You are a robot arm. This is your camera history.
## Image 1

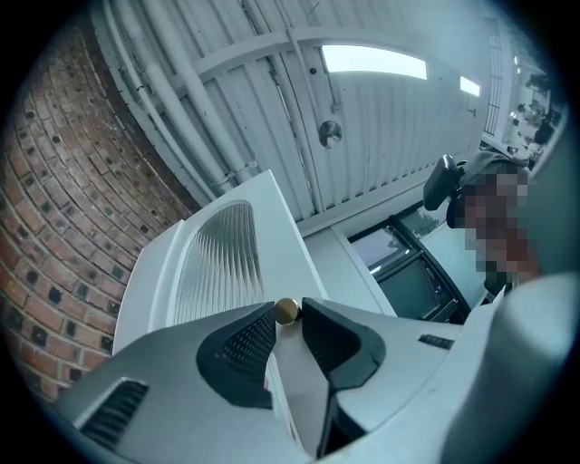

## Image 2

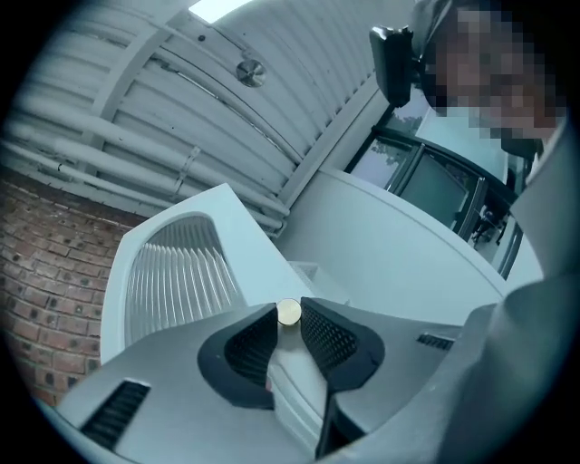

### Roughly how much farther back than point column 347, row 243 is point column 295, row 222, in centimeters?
Approximately 41 cm.

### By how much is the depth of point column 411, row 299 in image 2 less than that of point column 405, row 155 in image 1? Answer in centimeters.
77 cm.

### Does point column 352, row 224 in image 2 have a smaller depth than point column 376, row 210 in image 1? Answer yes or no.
Yes.

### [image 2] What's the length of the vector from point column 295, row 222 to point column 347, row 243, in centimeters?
Approximately 64 cm.

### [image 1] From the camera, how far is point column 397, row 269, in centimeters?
Approximately 140 cm.

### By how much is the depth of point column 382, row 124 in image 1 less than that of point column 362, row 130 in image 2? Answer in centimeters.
24 cm.

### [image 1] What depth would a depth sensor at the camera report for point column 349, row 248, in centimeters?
Approximately 151 cm.

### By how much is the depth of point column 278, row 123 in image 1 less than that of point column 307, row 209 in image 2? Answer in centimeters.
49 cm.

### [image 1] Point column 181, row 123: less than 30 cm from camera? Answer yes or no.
No.

